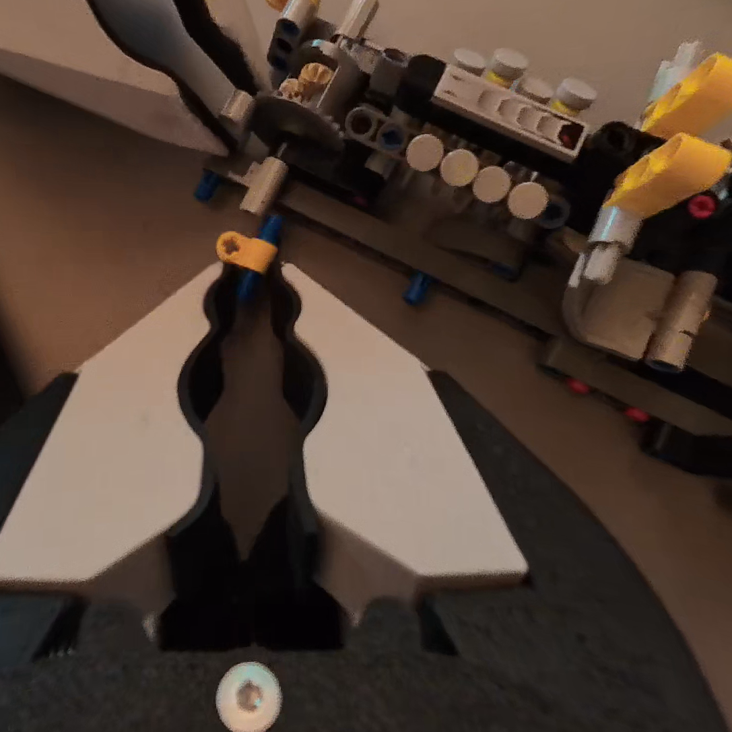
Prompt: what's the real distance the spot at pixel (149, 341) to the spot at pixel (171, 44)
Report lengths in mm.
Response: About 108 mm.

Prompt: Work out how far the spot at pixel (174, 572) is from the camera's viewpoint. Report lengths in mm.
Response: About 69 mm.

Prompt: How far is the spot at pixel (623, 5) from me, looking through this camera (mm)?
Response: About 177 mm.

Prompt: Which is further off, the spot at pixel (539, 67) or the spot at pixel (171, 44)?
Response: The spot at pixel (539, 67).

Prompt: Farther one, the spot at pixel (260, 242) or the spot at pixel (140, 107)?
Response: The spot at pixel (260, 242).

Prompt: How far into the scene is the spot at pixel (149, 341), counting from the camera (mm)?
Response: About 97 mm.

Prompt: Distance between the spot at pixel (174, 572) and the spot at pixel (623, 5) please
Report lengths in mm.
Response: About 202 mm.

